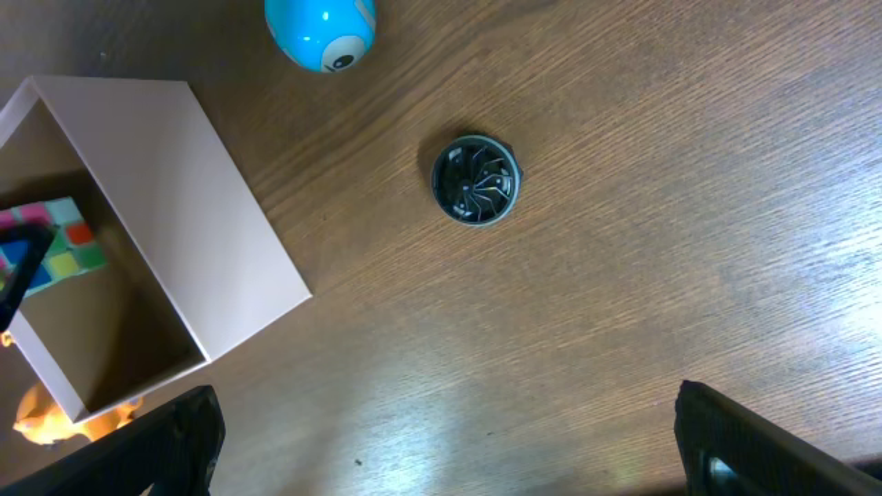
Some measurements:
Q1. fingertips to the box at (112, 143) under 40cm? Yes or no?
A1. Yes

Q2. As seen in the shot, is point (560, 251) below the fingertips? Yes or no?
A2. No

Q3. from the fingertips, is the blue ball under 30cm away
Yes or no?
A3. Yes

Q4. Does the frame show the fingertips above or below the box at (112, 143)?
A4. Below

